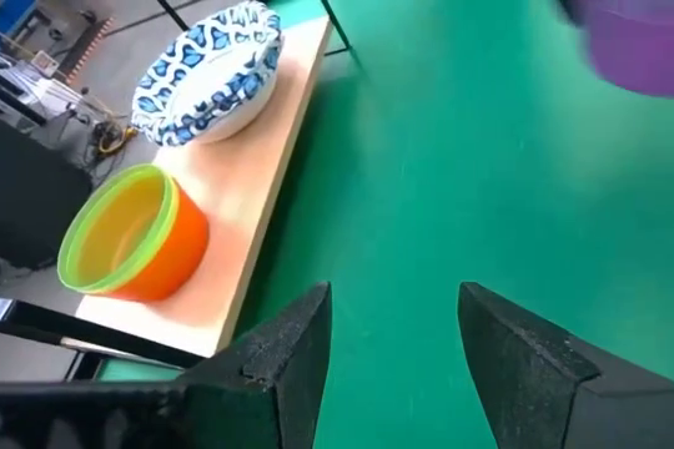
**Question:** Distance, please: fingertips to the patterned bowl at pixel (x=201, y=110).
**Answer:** 31.2 centimeters

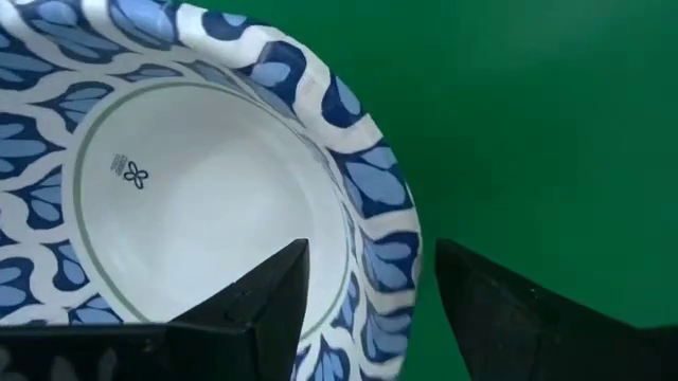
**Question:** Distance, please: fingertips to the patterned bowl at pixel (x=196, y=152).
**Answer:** 8.7 centimeters

